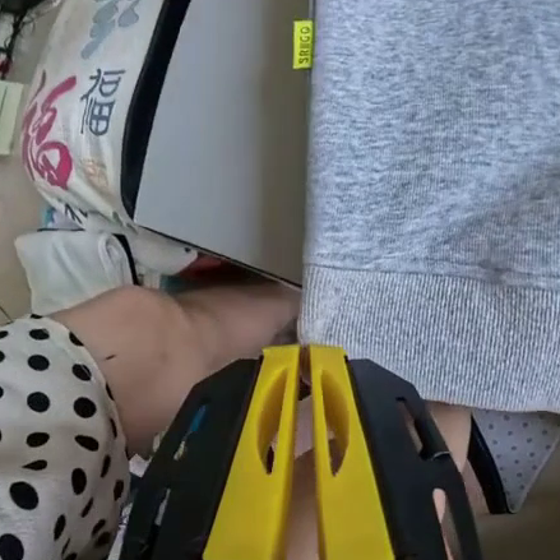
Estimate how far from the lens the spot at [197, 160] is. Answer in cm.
26.5 cm
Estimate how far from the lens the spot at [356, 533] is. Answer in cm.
5.5 cm
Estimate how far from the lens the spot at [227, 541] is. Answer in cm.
5.5 cm
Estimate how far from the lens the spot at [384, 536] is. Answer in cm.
5.4 cm
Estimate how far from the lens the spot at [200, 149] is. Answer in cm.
26.3 cm
